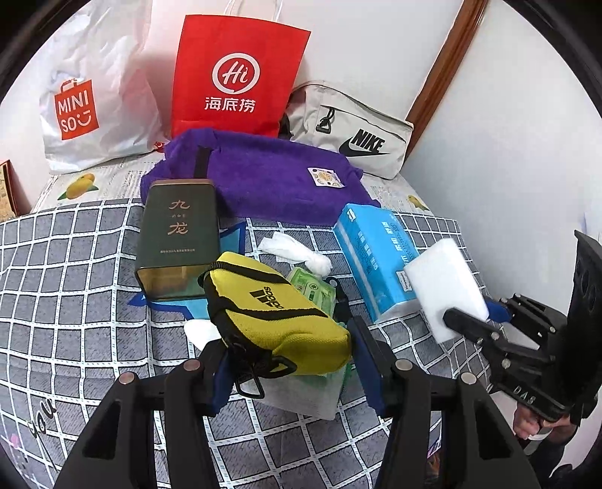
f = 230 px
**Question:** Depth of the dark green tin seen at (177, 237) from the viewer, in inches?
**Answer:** 7.2

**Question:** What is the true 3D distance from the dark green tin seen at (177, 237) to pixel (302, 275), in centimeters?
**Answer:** 13.4

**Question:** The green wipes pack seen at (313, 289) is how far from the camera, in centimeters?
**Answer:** 24.0

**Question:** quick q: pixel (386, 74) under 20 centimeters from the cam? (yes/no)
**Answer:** No

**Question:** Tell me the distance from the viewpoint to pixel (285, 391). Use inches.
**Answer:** 7.2

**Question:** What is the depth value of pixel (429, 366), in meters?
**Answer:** 0.242

